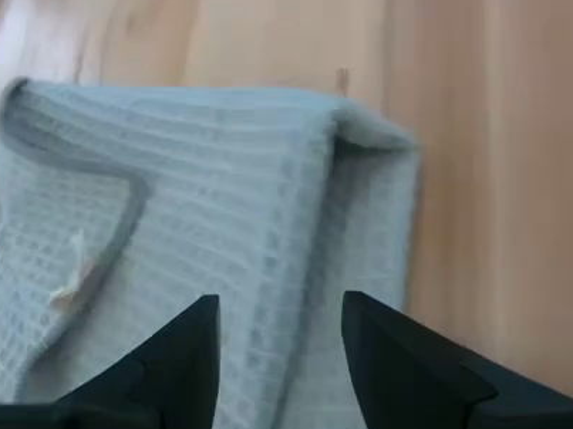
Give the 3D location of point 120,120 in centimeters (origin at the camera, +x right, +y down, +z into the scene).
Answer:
(-7.4, -4.2, 19.8)

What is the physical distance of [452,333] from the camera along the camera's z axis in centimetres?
13.9

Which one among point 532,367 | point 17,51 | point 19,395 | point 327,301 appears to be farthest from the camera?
point 17,51

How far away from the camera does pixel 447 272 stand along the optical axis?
145 mm

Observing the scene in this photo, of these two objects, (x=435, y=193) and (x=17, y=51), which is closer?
(x=435, y=193)

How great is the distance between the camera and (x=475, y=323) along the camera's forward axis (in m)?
0.137

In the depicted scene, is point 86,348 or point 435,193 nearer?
point 435,193

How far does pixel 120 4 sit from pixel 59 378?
0.208 m

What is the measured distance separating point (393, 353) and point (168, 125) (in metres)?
0.138

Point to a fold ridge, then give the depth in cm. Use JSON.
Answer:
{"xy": [275, 323], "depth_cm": 14.2}

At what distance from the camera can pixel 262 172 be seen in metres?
0.155

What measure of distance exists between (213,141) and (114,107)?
0.196 ft

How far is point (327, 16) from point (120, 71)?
0.115m

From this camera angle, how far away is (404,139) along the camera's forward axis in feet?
0.517

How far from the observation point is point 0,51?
0.304 m

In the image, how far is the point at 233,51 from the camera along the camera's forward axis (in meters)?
0.213

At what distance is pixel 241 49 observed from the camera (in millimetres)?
211

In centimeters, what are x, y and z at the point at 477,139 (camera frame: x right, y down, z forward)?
(6.0, -2.4, 15.6)
